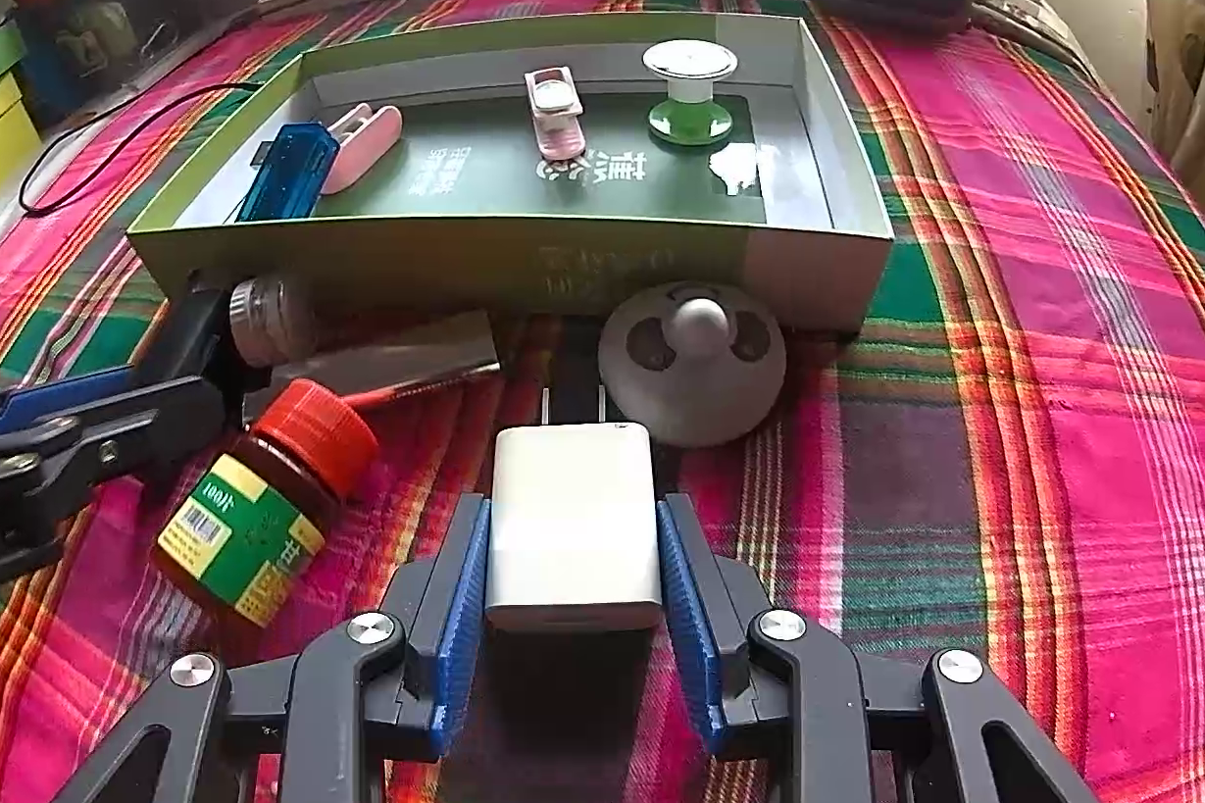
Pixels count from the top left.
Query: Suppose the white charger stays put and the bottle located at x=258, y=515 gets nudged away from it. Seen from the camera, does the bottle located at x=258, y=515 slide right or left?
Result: left
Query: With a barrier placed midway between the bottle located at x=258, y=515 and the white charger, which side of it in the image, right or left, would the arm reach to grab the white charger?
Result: right
